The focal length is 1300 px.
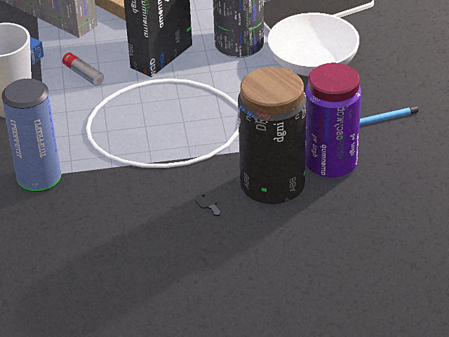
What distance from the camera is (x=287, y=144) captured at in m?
1.441

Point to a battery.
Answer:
(83, 69)

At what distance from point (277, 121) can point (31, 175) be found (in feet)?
0.996

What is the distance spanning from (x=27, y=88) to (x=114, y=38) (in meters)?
0.317

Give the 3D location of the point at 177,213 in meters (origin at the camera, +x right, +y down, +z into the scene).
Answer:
(-0.055, 0.051, 1.498)

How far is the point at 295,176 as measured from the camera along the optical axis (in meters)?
1.481

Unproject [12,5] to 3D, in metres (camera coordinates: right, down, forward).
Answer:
(-0.299, -0.230, 1.825)

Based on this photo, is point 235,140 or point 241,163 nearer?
point 241,163

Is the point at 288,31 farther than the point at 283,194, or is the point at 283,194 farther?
the point at 288,31

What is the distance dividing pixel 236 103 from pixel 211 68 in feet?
0.286

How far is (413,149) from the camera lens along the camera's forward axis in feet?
5.148

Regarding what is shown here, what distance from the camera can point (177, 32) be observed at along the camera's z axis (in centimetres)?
170.0

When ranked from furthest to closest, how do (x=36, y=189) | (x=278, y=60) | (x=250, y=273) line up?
(x=278, y=60)
(x=36, y=189)
(x=250, y=273)

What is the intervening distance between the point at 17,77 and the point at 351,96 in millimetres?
421

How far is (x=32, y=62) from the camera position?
5.634 feet

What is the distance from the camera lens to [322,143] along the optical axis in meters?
1.497

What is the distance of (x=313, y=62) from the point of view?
5.578 feet

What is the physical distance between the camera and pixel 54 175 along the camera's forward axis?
1.524 meters
